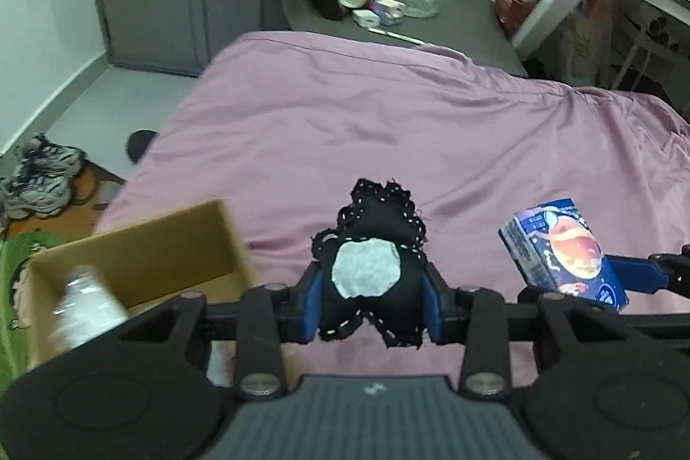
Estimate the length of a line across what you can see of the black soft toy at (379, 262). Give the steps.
Real size ≈ 4.4 cm
Opposite edges: (316, 258), (425, 265)
Size in the image = √((425 − 316)² + (265 − 258)²) = 109 px
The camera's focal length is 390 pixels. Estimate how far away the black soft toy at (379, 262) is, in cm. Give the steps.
Depth = focal length × real size ÷ size in the image = 390 × 4.4 ÷ 109 = 15.7 cm
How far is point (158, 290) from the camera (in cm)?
26.8
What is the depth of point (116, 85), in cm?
121.4
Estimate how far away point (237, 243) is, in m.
0.222
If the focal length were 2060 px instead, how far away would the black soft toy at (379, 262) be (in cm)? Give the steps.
Depth = focal length × real size ÷ size in the image = 2060 × 4.4 ÷ 109 = 83.2 cm
